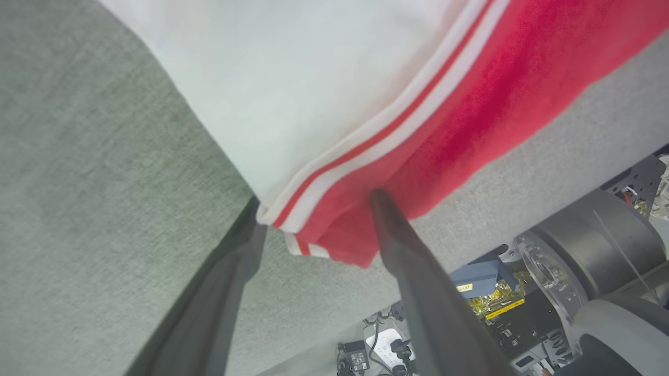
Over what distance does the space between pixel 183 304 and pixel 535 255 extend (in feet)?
1.438

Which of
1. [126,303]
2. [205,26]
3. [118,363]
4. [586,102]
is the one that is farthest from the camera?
[118,363]

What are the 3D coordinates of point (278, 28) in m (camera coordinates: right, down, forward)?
(-0.016, -0.042, 0.071)

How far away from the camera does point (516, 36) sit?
0.256ft

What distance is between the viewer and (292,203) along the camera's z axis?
0.324 ft

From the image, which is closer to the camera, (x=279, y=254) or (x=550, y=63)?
(x=550, y=63)

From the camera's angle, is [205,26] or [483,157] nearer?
[205,26]

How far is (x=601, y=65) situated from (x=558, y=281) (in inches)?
14.15

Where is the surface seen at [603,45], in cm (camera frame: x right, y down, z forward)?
(9.4, -4.8, 8.5)

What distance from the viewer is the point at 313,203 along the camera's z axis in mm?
102

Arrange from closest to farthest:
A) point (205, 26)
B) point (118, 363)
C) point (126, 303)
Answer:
1. point (205, 26)
2. point (126, 303)
3. point (118, 363)

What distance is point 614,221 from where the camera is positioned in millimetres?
291

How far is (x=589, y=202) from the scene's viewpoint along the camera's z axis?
317 mm

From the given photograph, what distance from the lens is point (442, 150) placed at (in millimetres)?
99

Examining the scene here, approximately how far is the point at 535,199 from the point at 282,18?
140 mm

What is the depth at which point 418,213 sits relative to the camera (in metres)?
0.112

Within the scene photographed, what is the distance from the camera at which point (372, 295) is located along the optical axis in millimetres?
147

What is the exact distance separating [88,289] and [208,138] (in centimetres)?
10.1

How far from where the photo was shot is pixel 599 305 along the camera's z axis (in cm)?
21.7

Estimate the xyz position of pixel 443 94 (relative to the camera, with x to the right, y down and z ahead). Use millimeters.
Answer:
(36, -29, 85)

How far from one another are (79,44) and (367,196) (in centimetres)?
10.5

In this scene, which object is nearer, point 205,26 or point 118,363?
point 205,26

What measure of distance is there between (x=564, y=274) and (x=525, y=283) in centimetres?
21.1
